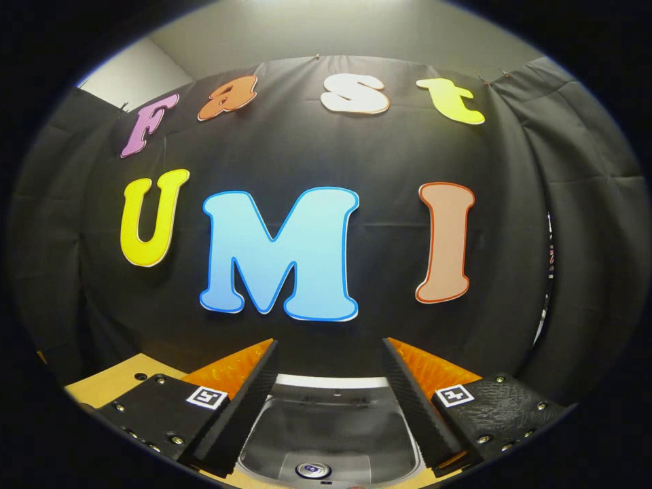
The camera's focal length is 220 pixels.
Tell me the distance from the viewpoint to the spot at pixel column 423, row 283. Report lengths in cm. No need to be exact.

43 centimeters

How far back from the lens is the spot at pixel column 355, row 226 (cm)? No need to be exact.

44 centimeters

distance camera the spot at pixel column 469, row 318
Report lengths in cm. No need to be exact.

45 centimeters

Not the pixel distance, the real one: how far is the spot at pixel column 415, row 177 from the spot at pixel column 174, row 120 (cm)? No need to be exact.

83 centimeters

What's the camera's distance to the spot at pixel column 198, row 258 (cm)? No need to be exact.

46 centimeters

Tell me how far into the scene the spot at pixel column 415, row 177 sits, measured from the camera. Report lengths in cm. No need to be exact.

44 centimeters

